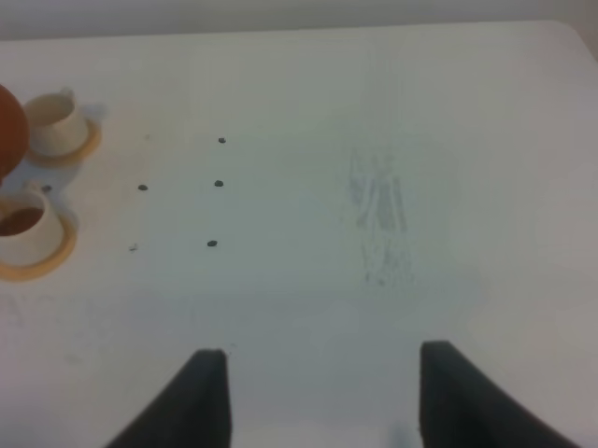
camera-to-surface at (187,243) distance ... 45 centimeters
range to the surface at (291,81) ... 60 centimeters
farther-by the surface at (413,28) vs the surface at (260,400) ... 31 centimeters
more distant of the surface at (221,286) / the surface at (78,91) ... the surface at (78,91)
